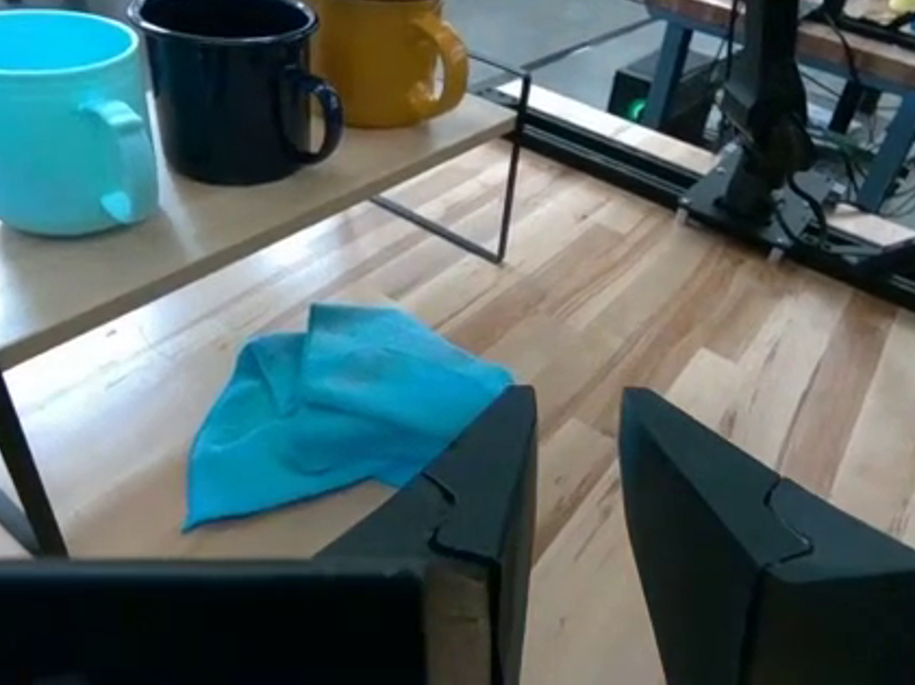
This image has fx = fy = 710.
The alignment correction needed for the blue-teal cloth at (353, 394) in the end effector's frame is 4.6 inches to the left and 5.8 inches down.
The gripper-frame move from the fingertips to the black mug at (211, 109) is 7.2 inches to the left, 0.9 inches up and 11.8 inches forward.
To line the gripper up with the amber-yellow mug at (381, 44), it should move 4.1 inches to the left and 2.2 inches up.
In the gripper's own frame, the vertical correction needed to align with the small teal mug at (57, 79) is 1.7 inches up.
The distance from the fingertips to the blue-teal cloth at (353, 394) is 13.6 inches.
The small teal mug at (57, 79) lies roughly 12.0 inches from the fingertips.
